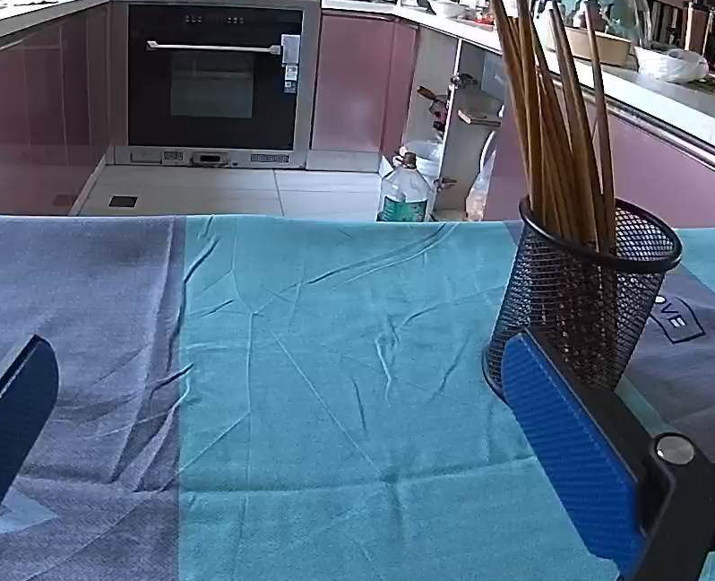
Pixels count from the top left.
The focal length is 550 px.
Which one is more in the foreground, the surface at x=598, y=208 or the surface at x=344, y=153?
the surface at x=598, y=208
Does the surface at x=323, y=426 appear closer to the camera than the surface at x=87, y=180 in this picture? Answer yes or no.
yes
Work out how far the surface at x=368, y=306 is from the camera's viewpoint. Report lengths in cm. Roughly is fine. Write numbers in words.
thirty-one centimetres
